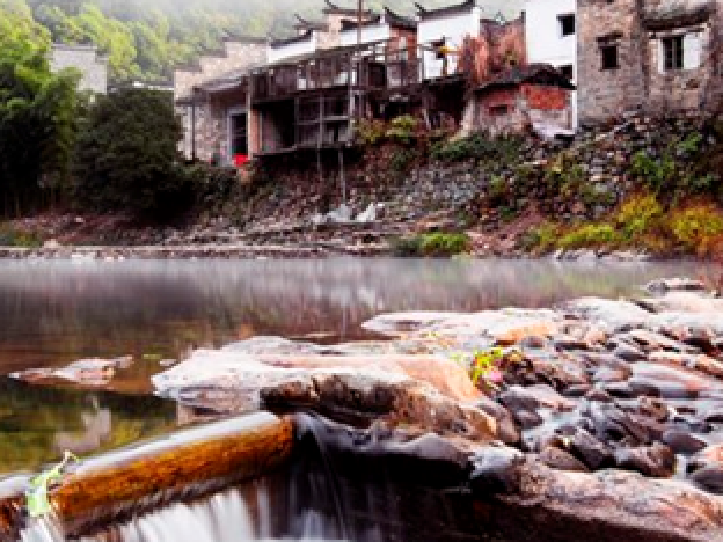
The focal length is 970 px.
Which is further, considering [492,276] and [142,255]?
[142,255]

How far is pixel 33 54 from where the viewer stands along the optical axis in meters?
42.7

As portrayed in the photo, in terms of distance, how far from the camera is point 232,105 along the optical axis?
135 feet

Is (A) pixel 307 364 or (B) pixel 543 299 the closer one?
(A) pixel 307 364

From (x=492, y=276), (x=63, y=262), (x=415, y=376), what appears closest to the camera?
(x=415, y=376)

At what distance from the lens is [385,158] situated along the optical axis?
106ft

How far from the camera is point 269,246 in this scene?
29.6m

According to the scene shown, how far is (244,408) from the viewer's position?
5.01 m

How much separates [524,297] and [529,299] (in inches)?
14.8

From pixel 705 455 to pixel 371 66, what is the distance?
3287 centimetres

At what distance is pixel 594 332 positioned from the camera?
7.67 m

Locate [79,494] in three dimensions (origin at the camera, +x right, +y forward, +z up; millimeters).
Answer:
(-987, 3379, -784)

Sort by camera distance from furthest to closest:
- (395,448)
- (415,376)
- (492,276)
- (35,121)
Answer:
1. (35,121)
2. (492,276)
3. (415,376)
4. (395,448)

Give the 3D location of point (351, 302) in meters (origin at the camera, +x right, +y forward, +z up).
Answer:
(-0.14, 12.25, -0.40)

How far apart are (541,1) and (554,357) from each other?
31.2m

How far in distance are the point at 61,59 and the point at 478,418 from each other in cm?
5853

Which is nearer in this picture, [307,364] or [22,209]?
[307,364]

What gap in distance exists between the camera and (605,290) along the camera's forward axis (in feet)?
45.0

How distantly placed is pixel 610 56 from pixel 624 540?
88.6 ft

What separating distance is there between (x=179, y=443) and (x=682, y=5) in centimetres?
2637

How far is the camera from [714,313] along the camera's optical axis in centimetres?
878

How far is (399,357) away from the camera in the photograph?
509 cm

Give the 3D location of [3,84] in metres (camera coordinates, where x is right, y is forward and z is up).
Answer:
(-15.64, 42.28, 8.13)
